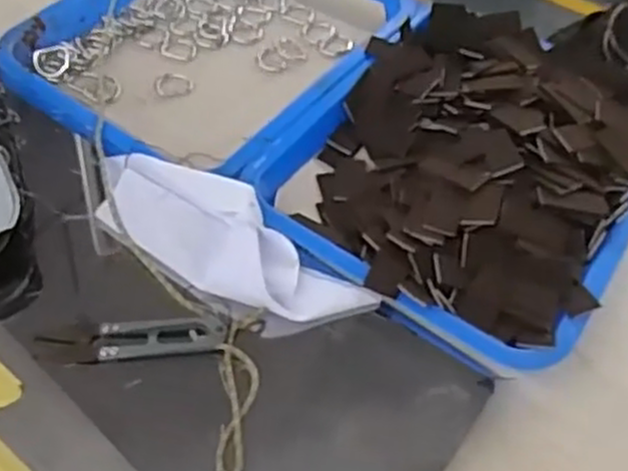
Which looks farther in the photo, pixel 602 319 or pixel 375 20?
pixel 375 20

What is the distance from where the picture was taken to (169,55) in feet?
1.948

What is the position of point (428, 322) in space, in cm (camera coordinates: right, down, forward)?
(6.4, 4.9, 44.8)

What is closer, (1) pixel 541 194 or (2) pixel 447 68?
(1) pixel 541 194

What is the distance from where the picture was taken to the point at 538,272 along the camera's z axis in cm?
46.5

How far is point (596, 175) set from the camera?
0.520m

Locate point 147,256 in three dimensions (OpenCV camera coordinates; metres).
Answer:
(-0.099, 0.012, 0.456)

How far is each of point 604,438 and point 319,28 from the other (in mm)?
370

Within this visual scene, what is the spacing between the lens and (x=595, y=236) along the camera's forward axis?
0.484 meters

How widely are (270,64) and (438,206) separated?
197 millimetres

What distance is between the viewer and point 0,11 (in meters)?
0.614

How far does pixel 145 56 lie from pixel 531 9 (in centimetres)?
181.3

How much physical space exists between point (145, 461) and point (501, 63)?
0.374 m

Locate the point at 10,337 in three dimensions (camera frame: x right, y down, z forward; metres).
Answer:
(-0.165, 0.056, 0.416)

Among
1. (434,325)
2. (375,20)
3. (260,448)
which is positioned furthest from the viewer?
(375,20)

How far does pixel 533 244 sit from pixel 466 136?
0.096m

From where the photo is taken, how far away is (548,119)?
53.7cm

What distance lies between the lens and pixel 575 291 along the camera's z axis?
45.9cm

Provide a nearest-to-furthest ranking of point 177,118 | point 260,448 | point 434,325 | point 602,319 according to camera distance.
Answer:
point 260,448 → point 434,325 → point 602,319 → point 177,118

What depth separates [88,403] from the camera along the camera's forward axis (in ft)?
1.309

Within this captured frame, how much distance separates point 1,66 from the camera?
539mm

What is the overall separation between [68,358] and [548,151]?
12.94 inches

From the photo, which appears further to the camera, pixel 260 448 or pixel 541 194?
pixel 541 194
